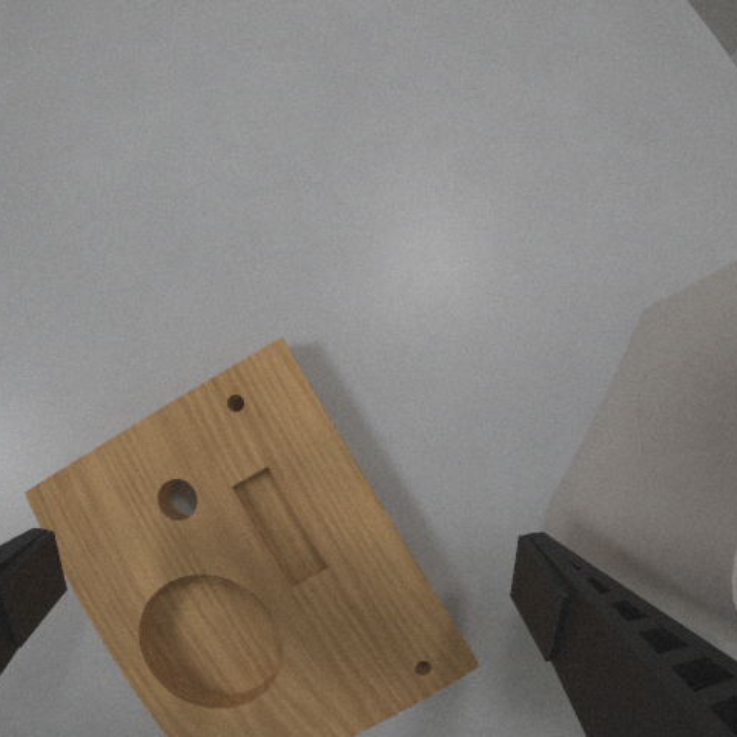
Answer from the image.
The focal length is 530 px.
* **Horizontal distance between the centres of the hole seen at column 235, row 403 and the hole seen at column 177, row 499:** 0.031 m
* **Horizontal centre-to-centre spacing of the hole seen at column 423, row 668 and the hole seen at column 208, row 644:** 0.059 m
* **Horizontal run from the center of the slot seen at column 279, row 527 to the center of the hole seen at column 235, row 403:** 0.035 m
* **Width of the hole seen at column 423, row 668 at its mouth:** 0.005 m
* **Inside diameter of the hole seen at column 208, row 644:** 0.041 m
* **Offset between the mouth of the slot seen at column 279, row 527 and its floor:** 0.005 m
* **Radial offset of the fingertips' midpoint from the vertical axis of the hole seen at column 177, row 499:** 0.033 m
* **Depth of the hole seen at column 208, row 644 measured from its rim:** 0.010 m
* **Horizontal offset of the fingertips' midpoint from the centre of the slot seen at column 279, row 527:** 0.007 m
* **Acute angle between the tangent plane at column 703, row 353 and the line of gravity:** 0 degrees
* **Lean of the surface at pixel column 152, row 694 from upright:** 90 degrees
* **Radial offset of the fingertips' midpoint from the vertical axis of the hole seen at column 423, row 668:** 0.050 m
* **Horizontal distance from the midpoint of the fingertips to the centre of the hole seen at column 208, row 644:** 0.036 m
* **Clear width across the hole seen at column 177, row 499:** 0.011 m
